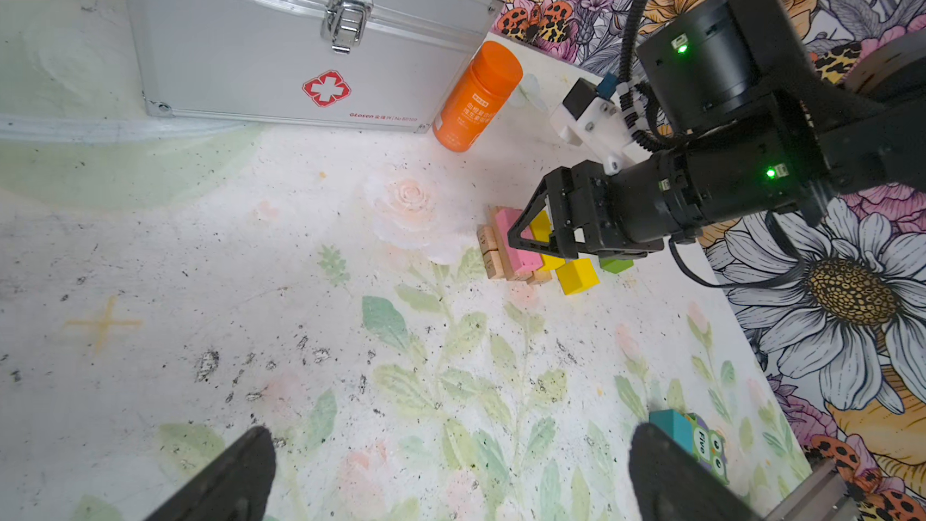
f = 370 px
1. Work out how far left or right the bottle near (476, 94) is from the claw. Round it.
That's 1 inch to the right.
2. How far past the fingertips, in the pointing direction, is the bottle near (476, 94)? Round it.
13 inches more.
